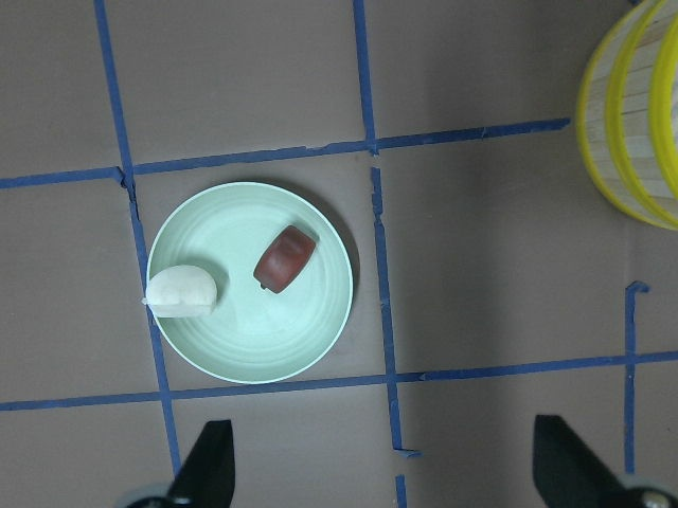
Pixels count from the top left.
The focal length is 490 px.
(1) Please estimate how far point (x=441, y=112) lies from point (x=53, y=249). Use centimetres. Digits only.
Solution: 41.3
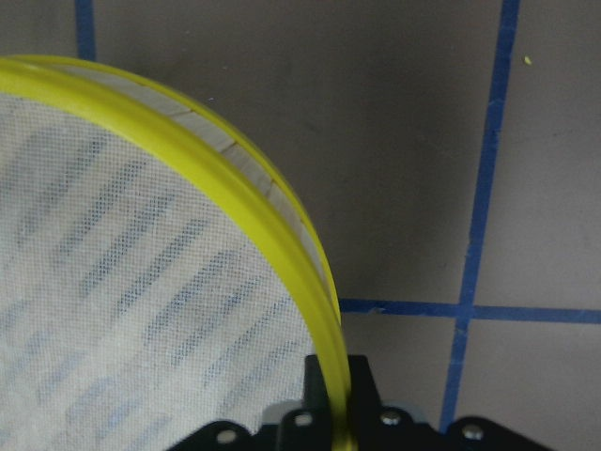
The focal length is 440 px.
(2) Please estimate how far point (x=573, y=189) lies from point (x=558, y=361). Use centimetres. Digits only.
Solution: 12.1
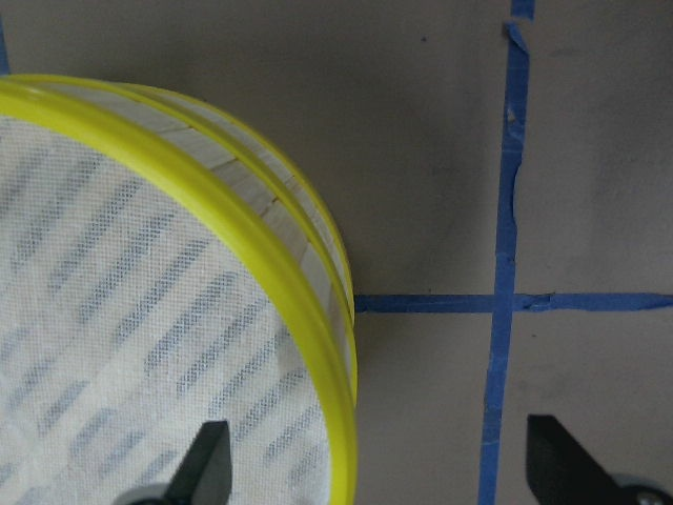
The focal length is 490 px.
(3) Please estimate how far point (x=442, y=378) lies from point (x=270, y=199). Use centimetres. Digits only.
Solution: 16.0
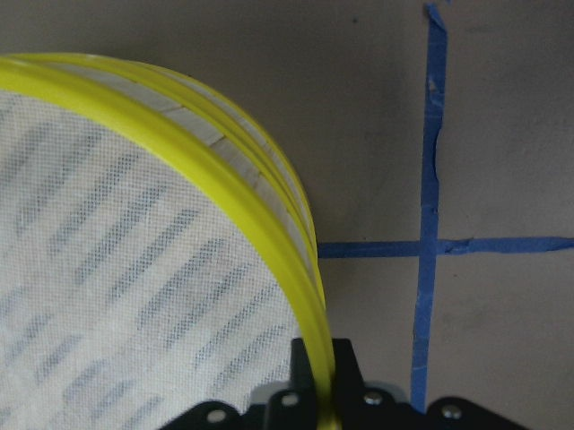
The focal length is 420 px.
(4) Please estimate how far point (x=352, y=375) lies from point (x=453, y=251). Use centimetres. Digits only.
Solution: 14.5
